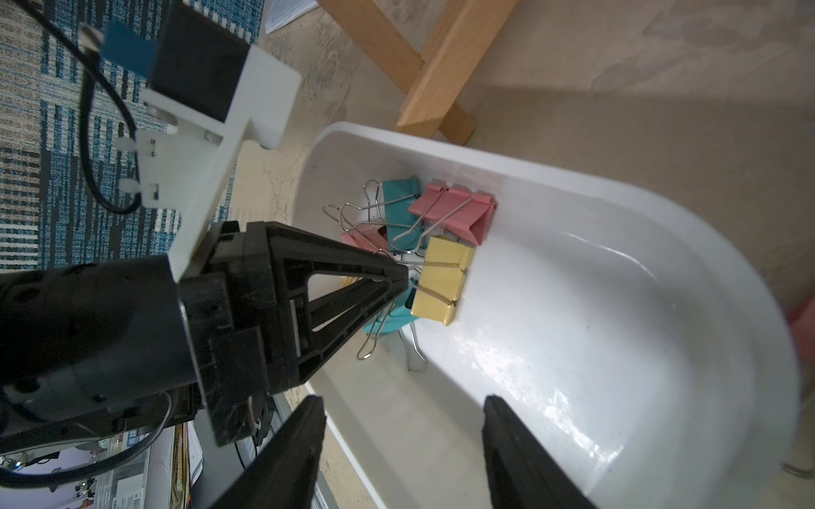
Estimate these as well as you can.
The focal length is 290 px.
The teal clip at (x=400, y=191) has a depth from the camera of 21 centimetres.
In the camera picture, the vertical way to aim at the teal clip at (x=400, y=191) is up.
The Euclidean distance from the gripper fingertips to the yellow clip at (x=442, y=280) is 10 centimetres.
